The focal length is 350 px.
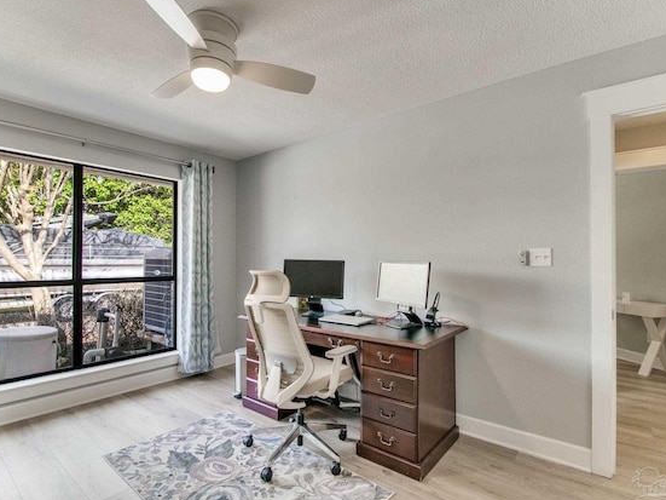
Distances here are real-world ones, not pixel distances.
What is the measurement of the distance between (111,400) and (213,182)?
2437 mm

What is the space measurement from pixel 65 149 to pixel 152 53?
152 centimetres

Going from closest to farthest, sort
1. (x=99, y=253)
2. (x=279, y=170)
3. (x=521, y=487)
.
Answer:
(x=521, y=487)
(x=99, y=253)
(x=279, y=170)

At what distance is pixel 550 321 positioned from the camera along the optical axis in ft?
7.59

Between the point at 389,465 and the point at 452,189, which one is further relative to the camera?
the point at 452,189

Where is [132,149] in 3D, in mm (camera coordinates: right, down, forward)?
(-1963, -979, 3309)

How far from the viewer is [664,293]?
4221 millimetres

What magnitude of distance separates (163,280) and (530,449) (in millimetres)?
3531

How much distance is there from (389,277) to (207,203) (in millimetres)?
2222

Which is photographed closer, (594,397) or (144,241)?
(594,397)

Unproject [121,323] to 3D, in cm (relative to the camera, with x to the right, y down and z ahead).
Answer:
(-215, 75, 344)

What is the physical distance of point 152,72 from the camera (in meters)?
2.22

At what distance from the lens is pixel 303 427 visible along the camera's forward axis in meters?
2.28

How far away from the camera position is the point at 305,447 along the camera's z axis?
2.35m

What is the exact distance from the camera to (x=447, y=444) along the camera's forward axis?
2385 millimetres

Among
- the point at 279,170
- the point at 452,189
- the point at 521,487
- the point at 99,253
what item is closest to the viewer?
the point at 521,487

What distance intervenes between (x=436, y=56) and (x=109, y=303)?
3488 mm

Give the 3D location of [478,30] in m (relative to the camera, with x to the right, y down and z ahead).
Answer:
(0.76, -1.16, 1.91)

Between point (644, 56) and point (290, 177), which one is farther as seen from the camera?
point (290, 177)

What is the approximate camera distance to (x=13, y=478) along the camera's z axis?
6.25 ft

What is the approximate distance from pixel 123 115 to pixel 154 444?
8.59 ft

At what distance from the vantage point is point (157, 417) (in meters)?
2.74

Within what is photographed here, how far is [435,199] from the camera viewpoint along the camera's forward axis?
110 inches
